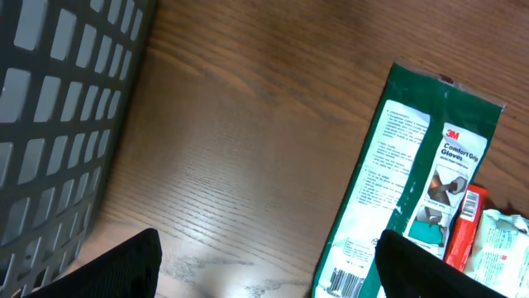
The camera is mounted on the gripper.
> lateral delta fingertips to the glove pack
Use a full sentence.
Centering the tool tip on the glove pack calls for a sideways translation of 16.9 cm right.
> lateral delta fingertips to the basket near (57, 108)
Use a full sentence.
Centering the tool tip on the basket calls for a sideways translation of 12.4 cm left.
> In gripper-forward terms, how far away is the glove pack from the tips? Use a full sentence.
Ignoring sideways offset, the glove pack is ahead of the fingertips along the approach axis by 17.9 cm.
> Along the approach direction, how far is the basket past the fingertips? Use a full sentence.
The fingertips would draw even with the basket after a forward move of 8.2 cm.
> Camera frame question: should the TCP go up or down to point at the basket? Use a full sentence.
Going by the hand-eye camera, the hand must shift toward the basket up.
